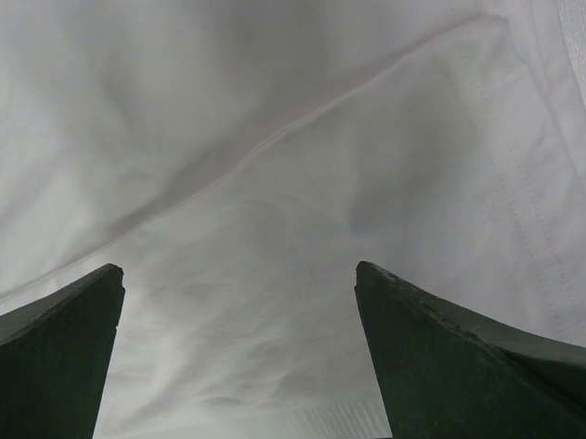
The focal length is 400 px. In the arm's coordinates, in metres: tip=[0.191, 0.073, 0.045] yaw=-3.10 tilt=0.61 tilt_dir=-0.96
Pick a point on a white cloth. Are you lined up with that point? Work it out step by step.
White cloth: pixel (227, 145)
Where the gripper would land, going straight down: (263, 241)
Offset right in the image ≈ -0.016 m
Offset up in the image ≈ 0.041 m
Image right, in the arm's axes = (cos(yaw), sin(yaw)) = (cos(-3.10), sin(-3.10)) = (-0.999, -0.042)
Image up, in the arm's axes = (-sin(yaw), cos(yaw)) = (0.042, -0.999)
Move = offset right × image right + offset up × image up = -0.016 × (-0.999, -0.042) + 0.041 × (0.042, -0.999) = (0.018, -0.040) m
New position = tip + move = (0.191, 0.073) + (0.018, -0.040) = (0.209, 0.033) m
Distance to move = √(0.018² + (-0.040)²) = 0.044 m
Lined up (within 0.02 m)? 0.044 ≥ 0.02, so no
